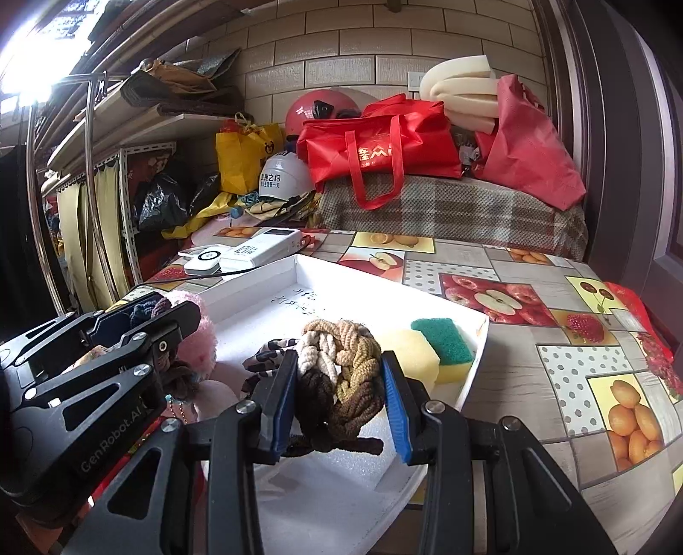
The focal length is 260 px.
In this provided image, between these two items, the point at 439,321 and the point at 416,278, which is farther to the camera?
the point at 416,278

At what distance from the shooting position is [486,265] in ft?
1.333

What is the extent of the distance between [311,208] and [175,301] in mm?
616

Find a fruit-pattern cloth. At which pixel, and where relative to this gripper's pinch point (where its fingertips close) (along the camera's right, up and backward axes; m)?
(555, 342), offset (0.248, -0.024, -0.092)

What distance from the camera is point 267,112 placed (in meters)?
0.869

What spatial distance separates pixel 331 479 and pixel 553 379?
0.218 m

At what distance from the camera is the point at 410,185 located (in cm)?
57.8

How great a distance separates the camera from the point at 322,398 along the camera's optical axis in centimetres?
9.8

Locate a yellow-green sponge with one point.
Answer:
(436, 343)

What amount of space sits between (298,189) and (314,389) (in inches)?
29.54

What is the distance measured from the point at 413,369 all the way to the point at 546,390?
15.2 cm

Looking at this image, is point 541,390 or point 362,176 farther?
point 362,176

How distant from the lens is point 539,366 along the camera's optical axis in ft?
0.647

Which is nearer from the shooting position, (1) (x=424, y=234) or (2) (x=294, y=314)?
(2) (x=294, y=314)

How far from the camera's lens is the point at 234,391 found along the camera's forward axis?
0.187 metres

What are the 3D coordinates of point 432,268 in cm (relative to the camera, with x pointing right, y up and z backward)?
(14.7, 3.2, -39.4)

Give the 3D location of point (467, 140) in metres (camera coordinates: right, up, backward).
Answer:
(0.384, 0.444, -0.626)

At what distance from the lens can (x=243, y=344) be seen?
0.240 metres

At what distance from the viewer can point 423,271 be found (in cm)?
38.5
